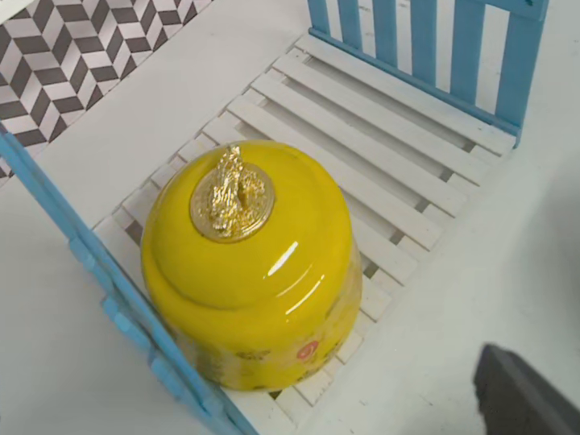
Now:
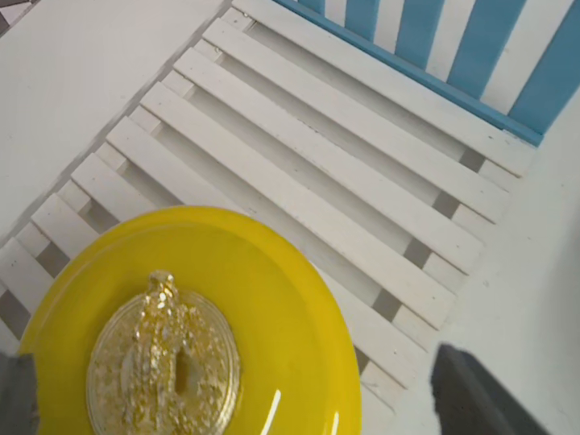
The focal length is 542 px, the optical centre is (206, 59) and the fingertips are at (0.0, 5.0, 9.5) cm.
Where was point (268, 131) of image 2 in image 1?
[316, 125]
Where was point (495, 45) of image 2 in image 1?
[473, 61]
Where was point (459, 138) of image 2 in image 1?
[456, 130]
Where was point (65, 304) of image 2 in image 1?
[178, 180]
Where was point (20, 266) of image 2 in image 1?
[143, 206]
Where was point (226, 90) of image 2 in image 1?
[288, 100]
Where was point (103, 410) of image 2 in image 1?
[198, 212]
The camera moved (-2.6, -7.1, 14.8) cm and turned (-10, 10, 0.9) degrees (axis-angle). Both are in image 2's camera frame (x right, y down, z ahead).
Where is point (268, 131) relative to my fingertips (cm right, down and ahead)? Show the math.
In image 1: (316, 125)
Lens distortion: small
Corrected for the turn = (316, 125) rotated by (10, -10, -0.9) degrees = (220, 29)
Disparity in y = 29 - 131 = -102 px
Pixels from centre = 29 - 59 = -30 px
Depth = (focal length · move down - pixels from centre · move ahead) / disparity = (542 · (-7.1) - (-30) · 14.8) / (-102) = (-3848.2 - (-444)) / (-102) = -3404.2 / (-102) = 33.4 cm
Right of the camera ≈ 3.8 cm
Down from the camera ≈ 4.1 cm
From the fingertips = (right, down, depth) - fingertips = (3.8, 4.1, 33.4) - (0.0, 5.0, 9.5) = (3.8, -0.9, 23.9) cm
Between the fingers? no
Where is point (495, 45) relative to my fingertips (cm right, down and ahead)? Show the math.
In image 1: (473, 61)
Lens distortion: small
Corrected for the turn = (473, 61) rotated by (10, -10, -0.9) degrees = (366, -35)
Disparity in x = 366 - 495 = -129 px
Pixels from centre = 366 - 206 = 160 px
Depth = (focal length · move right - pixels from centre · move ahead) / disparity = (542 · (-2.6) - 160 · 14.8) / (-129) = (-1409.2 - 2368) / (-129) = -3777.2 / (-129) = 29.3 cm
Right of the camera = (x - centre x) · depth / focal length = (495 - 206) · 29.3 / 542 = 15.6 cm
Down from the camera = (y - centre y) · depth / focal length = (45 - 59) · 29.3 / 542 = -0.8 cm
From the fingertips = (right, down, depth) - fingertips = (15.6, -0.8, 29.3) - (0.0, 5.0, 9.5) = (15.6, -5.8, 19.8) cm
Between the fingers? no
